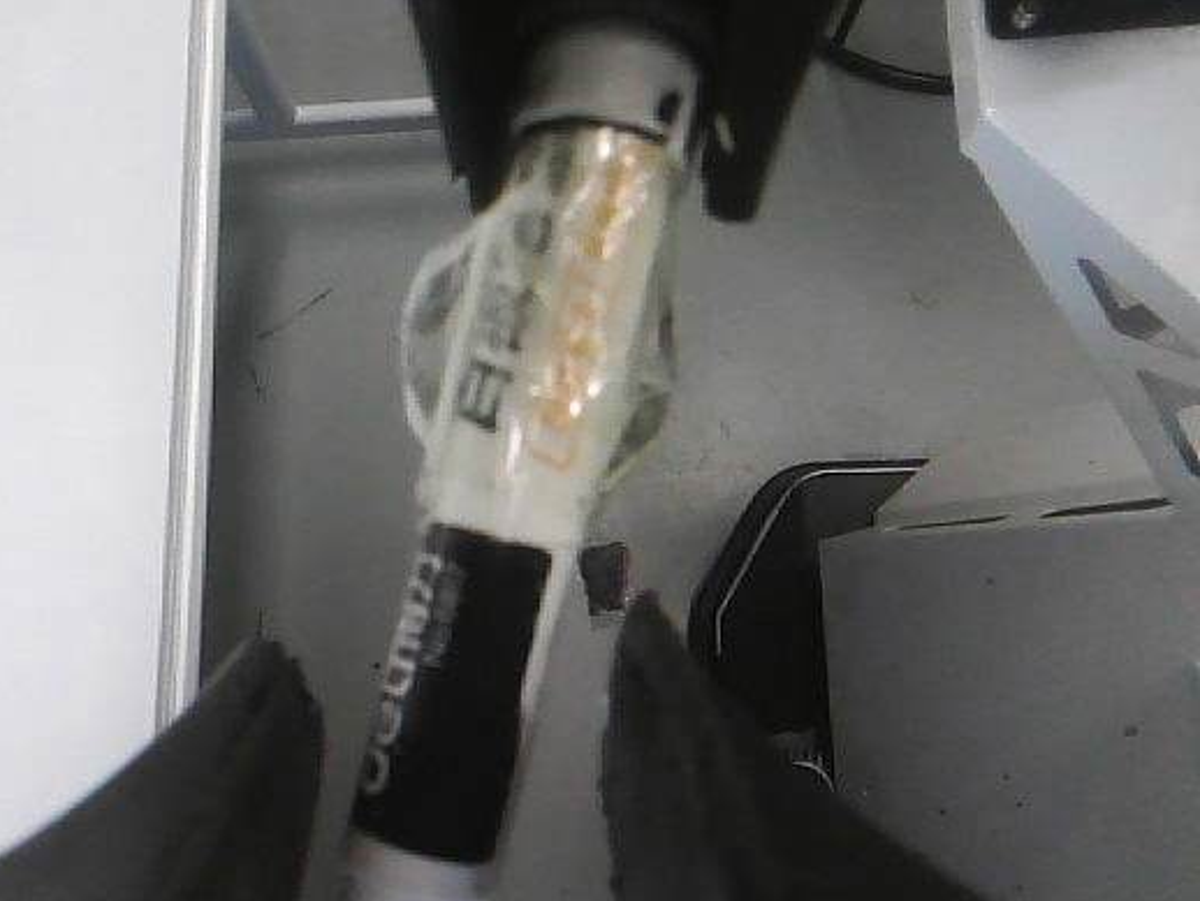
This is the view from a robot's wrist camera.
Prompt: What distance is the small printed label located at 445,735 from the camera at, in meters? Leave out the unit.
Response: 0.112

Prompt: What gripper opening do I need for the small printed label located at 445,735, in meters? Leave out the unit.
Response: 0.014

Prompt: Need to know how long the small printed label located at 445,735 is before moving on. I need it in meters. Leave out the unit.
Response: 0.031

